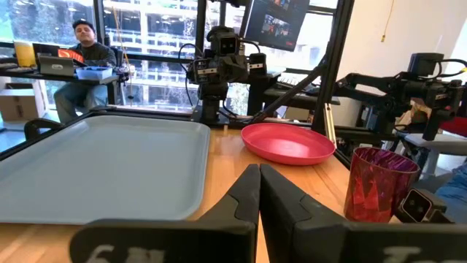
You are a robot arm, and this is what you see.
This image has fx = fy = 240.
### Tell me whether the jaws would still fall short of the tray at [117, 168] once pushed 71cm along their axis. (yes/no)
No

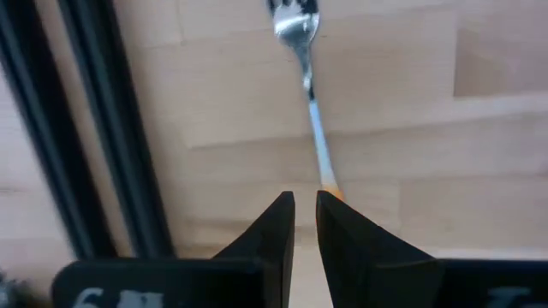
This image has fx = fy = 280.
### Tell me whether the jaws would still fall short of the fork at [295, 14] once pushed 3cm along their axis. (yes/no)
Yes

